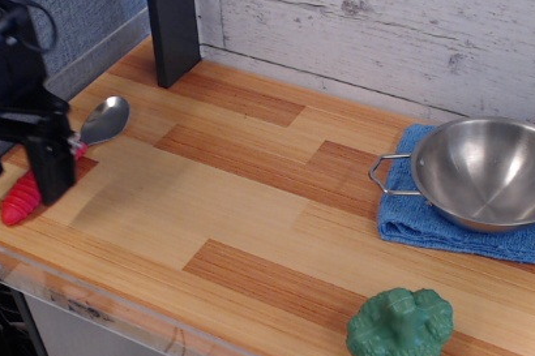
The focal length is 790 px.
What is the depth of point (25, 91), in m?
0.466
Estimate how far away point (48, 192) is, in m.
0.477
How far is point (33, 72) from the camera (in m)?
0.472
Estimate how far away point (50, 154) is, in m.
0.461
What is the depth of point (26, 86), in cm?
46.9
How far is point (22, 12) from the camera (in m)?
0.453
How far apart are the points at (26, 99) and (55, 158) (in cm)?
3.7
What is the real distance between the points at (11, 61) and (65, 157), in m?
0.064
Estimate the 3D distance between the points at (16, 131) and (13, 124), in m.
0.007
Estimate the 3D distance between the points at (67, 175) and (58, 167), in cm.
1.1
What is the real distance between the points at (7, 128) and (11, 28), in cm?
5.9
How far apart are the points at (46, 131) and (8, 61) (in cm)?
4.4
